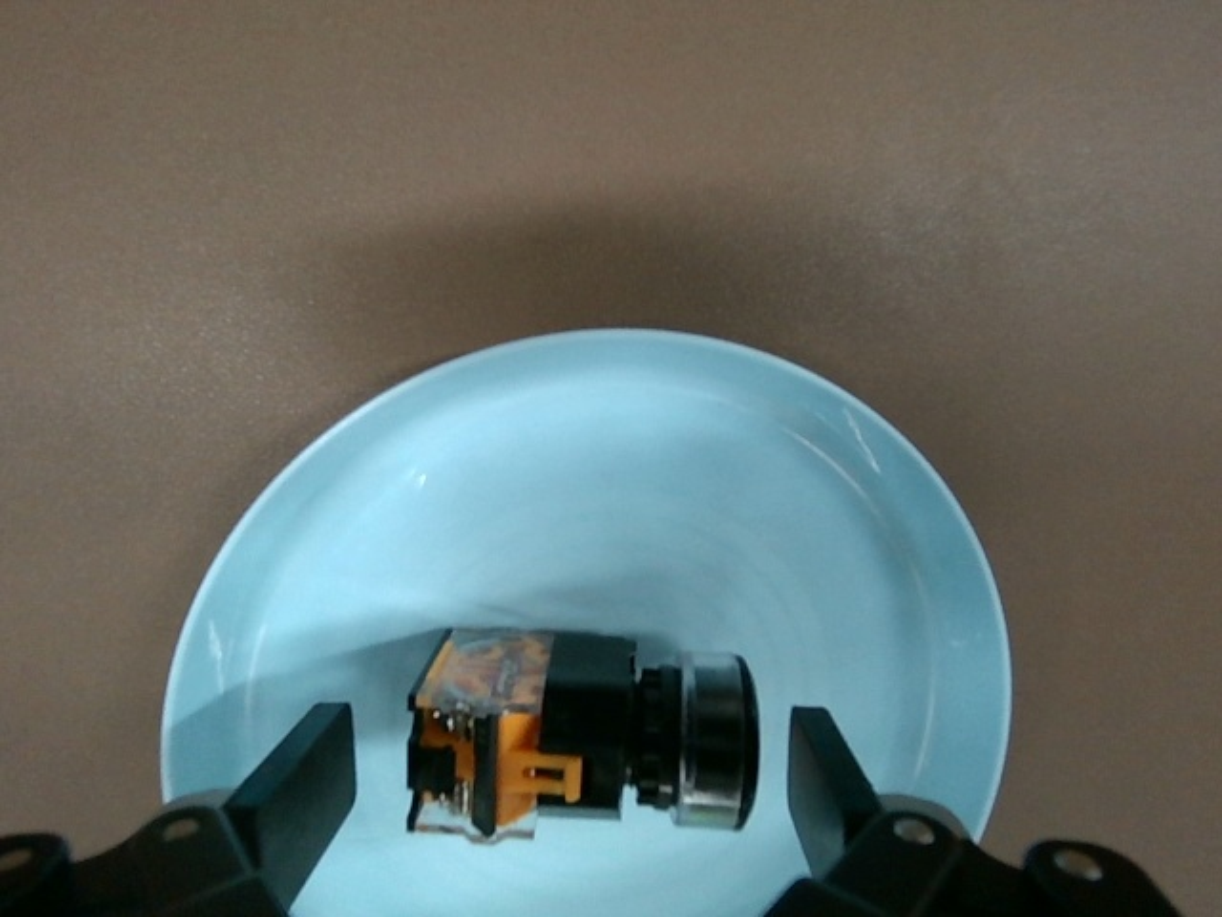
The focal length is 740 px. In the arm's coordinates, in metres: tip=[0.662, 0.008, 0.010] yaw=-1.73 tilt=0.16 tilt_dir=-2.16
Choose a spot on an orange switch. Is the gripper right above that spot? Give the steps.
Orange switch: at (573, 736)
Where the gripper would land: (570, 746)
Offset right in the image: about -0.001 m
Offset up in the image: about 0.016 m
Image right, in the arm's axes = (cos(yaw), sin(yaw)) = (cos(-1.73), sin(-1.73)) = (-0.159, -0.987)
Image up, in the arm's axes = (-sin(yaw), cos(yaw)) = (0.987, -0.159)
Move = offset right * image right + offset up * image up = -0.001 * (-0.159, -0.987) + 0.016 * (0.987, -0.159) = (0.016, -0.002) m
New position = tip + move = (0.662, 0.008) + (0.016, -0.002) = (0.678, 0.006) m
Distance to move = sqrt(0.016^2 + (-0.002)^2) = 0.016 m
Lined up (within 0.02 m)? 0.016 < 0.02, so yes
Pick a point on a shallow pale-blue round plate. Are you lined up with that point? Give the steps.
Shallow pale-blue round plate: at (573, 440)
Where the gripper would land: (570, 746)
Offset right in the image: about 0.003 m
Offset up in the image: about 0.068 m
Image right, in the arm's axes = (cos(yaw), sin(yaw)) = (cos(-1.73), sin(-1.73)) = (-0.159, -0.987)
Image up, in the arm's axes = (-sin(yaw), cos(yaw)) = (0.987, -0.159)
Move = offset right * image right + offset up * image up = 0.003 * (-0.159, -0.987) + 0.068 * (0.987, -0.159) = (0.067, -0.014) m
New position = tip + move = (0.662, 0.008) + (0.067, -0.014) = (0.729, -0.006) m
Distance to move = sqrt(0.067^2 + (-0.014)^2) = 0.068 m
Lined up (within 0.02 m)? 0.068 >= 0.02, so no
